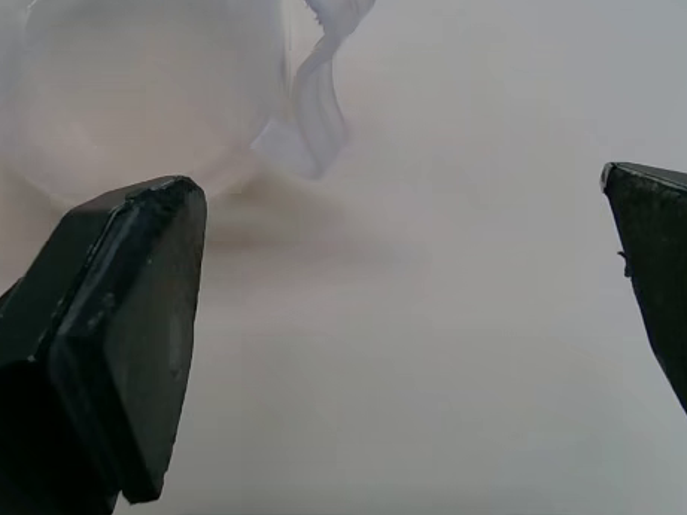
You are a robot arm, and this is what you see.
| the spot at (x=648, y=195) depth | 8 cm |
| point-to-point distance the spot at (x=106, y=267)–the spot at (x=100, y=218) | 1 cm |
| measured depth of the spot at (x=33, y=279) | 6 cm |
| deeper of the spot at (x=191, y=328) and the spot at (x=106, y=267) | The spot at (x=191, y=328) |
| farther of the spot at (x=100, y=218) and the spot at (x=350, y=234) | The spot at (x=350, y=234) |
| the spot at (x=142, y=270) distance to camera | 6 cm |
